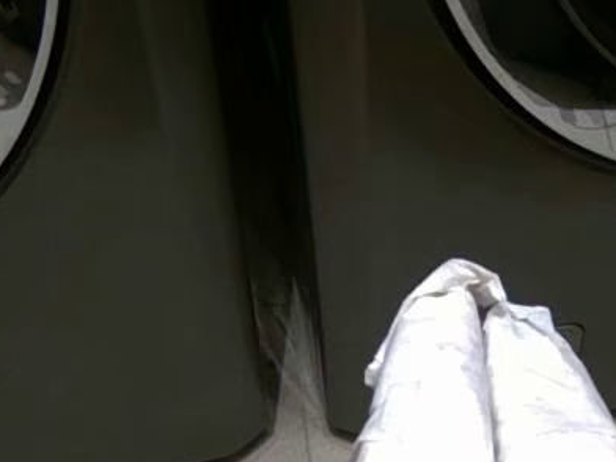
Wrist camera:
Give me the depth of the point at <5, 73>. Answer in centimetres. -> 67.5
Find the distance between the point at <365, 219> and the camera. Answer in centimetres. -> 81.6
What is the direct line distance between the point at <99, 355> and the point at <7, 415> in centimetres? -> 10.3
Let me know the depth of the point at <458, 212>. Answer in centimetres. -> 81.4
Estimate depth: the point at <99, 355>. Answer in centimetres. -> 87.0
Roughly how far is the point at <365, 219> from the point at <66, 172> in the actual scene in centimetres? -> 22.7
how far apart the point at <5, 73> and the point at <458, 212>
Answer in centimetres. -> 34.6
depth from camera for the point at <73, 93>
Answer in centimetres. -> 70.5
